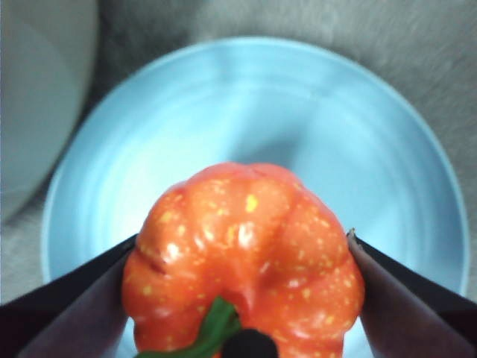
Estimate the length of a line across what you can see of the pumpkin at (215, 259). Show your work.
True size: about 6.7 cm
Edge pixels: (127, 259), (353, 260)
Apparent size = sqrt((353 - 127)^2 + (260 - 259)^2) = 226 px
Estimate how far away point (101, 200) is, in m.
0.183
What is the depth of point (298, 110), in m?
0.180
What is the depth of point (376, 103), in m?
0.164
